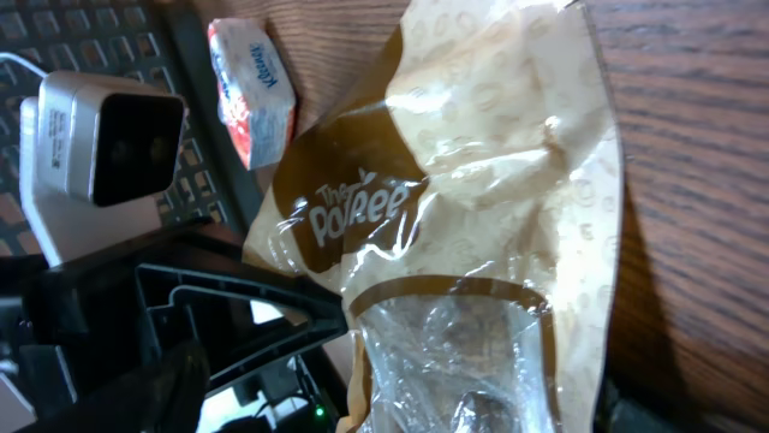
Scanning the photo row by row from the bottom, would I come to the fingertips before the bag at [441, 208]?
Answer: Yes.
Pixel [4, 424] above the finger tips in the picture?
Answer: No.
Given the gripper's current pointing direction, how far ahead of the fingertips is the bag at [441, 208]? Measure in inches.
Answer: I'd say 0.3 inches.
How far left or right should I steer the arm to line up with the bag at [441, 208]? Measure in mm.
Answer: It's 14 millimetres right.
